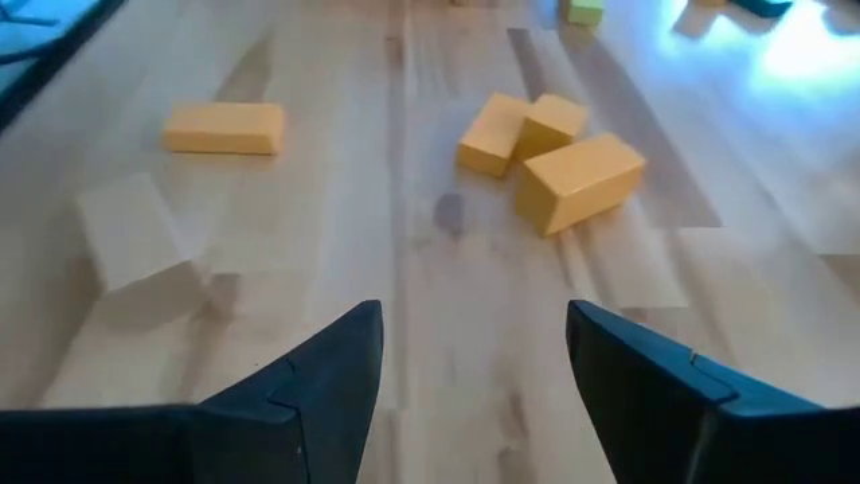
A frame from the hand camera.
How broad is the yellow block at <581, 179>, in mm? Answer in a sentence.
The real width of the yellow block at <581, 179> is roughly 37 millimeters.

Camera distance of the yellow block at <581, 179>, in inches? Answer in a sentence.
The yellow block at <581, 179> has a depth from the camera of 8.4 inches.

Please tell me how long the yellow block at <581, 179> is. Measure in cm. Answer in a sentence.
The length of the yellow block at <581, 179> is about 6.9 centimeters.

